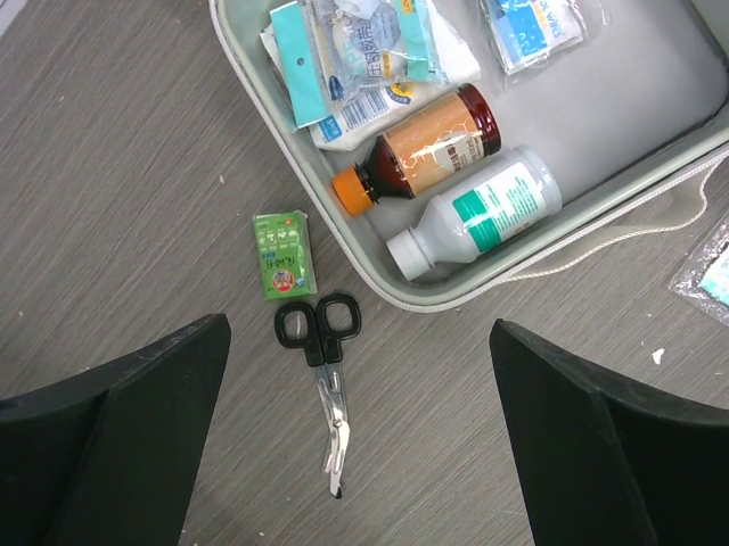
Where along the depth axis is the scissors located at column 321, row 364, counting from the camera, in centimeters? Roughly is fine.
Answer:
32 cm
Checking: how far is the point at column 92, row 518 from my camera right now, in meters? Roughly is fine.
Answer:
0.08 m
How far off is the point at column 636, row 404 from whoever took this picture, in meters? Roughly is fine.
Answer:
0.08 m
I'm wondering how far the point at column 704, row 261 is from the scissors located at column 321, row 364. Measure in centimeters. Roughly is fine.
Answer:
26 cm
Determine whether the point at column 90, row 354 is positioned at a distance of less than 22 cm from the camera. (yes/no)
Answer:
no
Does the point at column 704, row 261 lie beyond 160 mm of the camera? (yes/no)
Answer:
yes
